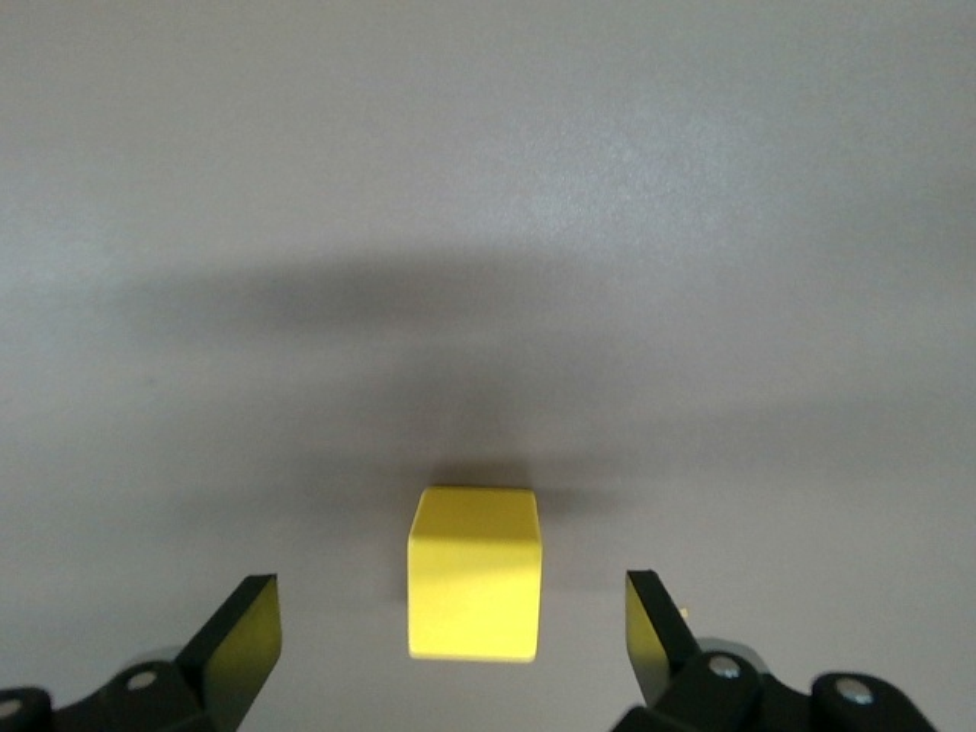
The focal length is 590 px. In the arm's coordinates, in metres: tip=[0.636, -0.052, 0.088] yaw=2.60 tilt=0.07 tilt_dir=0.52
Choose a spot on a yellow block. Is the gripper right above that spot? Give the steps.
Yellow block: pixel (476, 540)
Spot straight below the gripper: (472, 469)
Offset right in the image ≈ 0.004 m
Offset up in the image ≈ -0.012 m
Image right, in the arm's axes = (cos(yaw), sin(yaw)) = (cos(2.60), sin(2.60)) = (-0.857, 0.516)
Image up, in the arm's axes = (-sin(yaw), cos(yaw)) = (-0.516, -0.857)
Move = offset right × image right + offset up × image up = 0.004 × (-0.857, 0.516) + (-0.012) × (-0.516, -0.857) = (0.003, 0.012) m
Goal = tip + move = (0.636, -0.052) + (0.003, 0.012) = (0.639, -0.040) m
Length of the move = √(0.003² + 0.012²) = 0.012 m
Lined up (within 0.02 m)? 0.012 < 0.02, so yes
